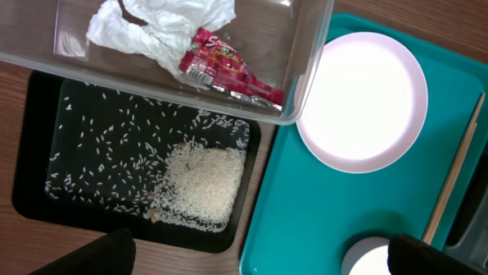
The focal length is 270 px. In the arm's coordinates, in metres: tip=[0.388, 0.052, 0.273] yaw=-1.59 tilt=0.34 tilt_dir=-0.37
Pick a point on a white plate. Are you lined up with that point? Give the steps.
White plate: pixel (361, 121)
Spot straight below the gripper: (238, 145)
Offset right in the picture: about 0.173 m
Offset up in the picture: about 0.033 m
Picture right, in the arm's axes = (cos(yaw), sin(yaw)) = (cos(-1.59), sin(-1.59)) = (-0.019, -1.000)
Picture up, in the arm's axes = (-sin(yaw), cos(yaw)) = (1.000, -0.019)
Move = offset right * picture right + offset up * picture up = 0.173 * (-0.019, -1.000) + 0.033 * (1.000, -0.019) = (0.030, -0.174) m
New position = tip + move = (0.388, 0.052) + (0.030, -0.174) = (0.418, -0.122) m
Distance to move = sqrt(0.030^2 + (-0.174)^2) = 0.177 m
Lined up (within 0.02 m)? 0.177 >= 0.02, so no
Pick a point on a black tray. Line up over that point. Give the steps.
Black tray: pixel (64, 212)
Spot straight below the gripper: (238, 145)
Offset right in the picture: about -0.231 m
Offset up in the picture: about -0.089 m
Picture right, in the arm's axes = (cos(yaw), sin(yaw)) = (cos(-1.59), sin(-1.59)) = (-0.019, -1.000)
Picture up, in the arm's axes = (-sin(yaw), cos(yaw)) = (1.000, -0.019)
Move = offset right * picture right + offset up * picture up = -0.231 * (-0.019, -1.000) + (-0.089) * (1.000, -0.019) = (-0.085, 0.233) m
New position = tip + move = (0.388, 0.052) + (-0.085, 0.233) = (0.303, 0.285) m
Distance to move = sqrt((-0.085)^2 + 0.233^2) = 0.248 m
Already lined up (within 0.02 m)? 0.248 >= 0.02, so no
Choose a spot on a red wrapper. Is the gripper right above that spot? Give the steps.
Red wrapper: pixel (214, 66)
Spot straight below the gripper: (238, 145)
Offset right in the picture: about -0.030 m
Offset up in the picture: about 0.100 m
Picture right, in the arm's axes = (cos(yaw), sin(yaw)) = (cos(-1.59), sin(-1.59)) = (-0.019, -1.000)
Picture up, in the arm's axes = (-sin(yaw), cos(yaw)) = (1.000, -0.019)
Move = offset right * picture right + offset up * picture up = -0.030 * (-0.019, -1.000) + 0.100 * (1.000, -0.019) = (0.101, 0.028) m
New position = tip + move = (0.388, 0.052) + (0.101, 0.028) = (0.489, 0.080) m
Distance to move = sqrt(0.101^2 + 0.028^2) = 0.105 m
Lined up (within 0.02 m)? 0.105 >= 0.02, so no
